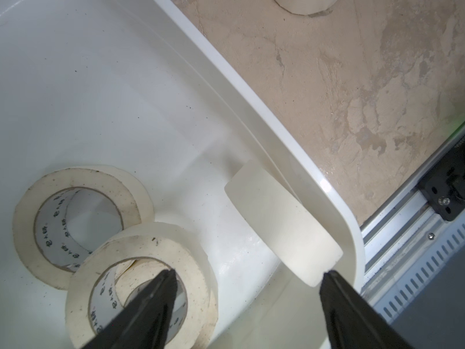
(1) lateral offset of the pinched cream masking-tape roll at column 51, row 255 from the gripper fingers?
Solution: left: 7.8 inches
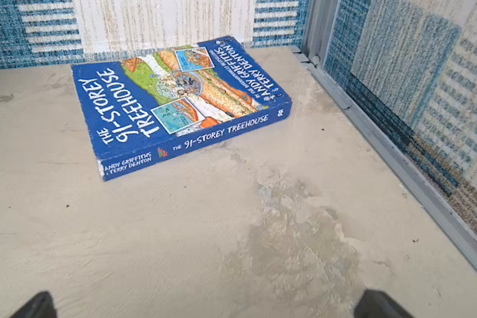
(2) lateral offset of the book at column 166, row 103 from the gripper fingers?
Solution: left: 1.8 inches
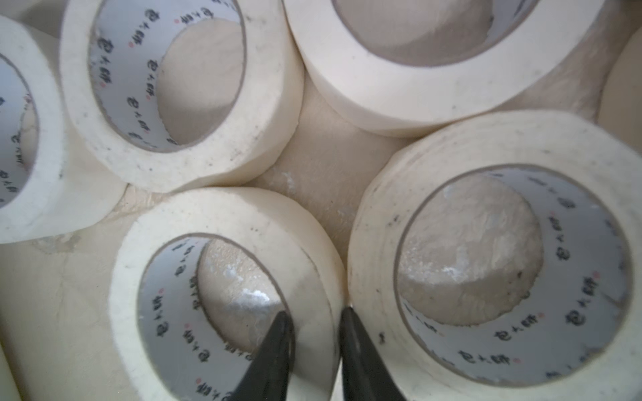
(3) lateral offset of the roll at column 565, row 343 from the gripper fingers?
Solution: right: 3.9 inches
